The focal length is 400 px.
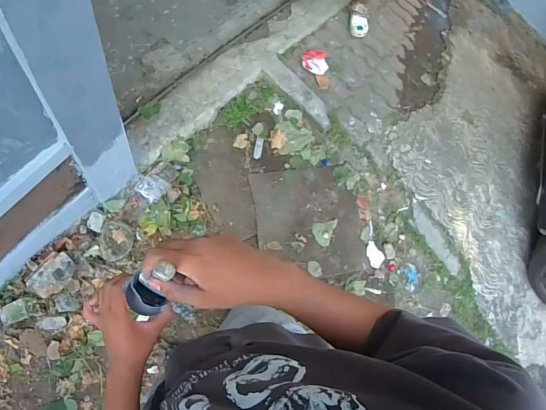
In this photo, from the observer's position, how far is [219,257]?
0.405 metres

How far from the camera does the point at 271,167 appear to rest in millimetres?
1766

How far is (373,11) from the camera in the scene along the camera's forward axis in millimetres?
2148

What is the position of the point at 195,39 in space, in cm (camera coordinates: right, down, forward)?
(-34.1, -78.8, 175.3)

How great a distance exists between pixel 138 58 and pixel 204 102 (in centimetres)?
40.1

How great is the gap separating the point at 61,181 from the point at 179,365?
0.815 m

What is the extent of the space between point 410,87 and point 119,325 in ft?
6.652

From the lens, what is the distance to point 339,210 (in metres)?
1.812

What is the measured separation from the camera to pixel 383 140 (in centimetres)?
193.5

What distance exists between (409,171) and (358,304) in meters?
1.598

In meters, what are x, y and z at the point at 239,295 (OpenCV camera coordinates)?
(-0.033, 0.093, 0.404)

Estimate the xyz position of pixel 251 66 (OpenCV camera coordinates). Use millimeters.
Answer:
(-81, -641, 1774)

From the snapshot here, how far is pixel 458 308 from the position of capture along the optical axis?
1.858 metres

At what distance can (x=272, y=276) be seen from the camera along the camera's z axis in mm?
411

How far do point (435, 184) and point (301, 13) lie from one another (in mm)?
1126

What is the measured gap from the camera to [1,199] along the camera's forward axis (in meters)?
0.884

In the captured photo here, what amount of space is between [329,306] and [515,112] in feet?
8.534

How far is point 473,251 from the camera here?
1903mm
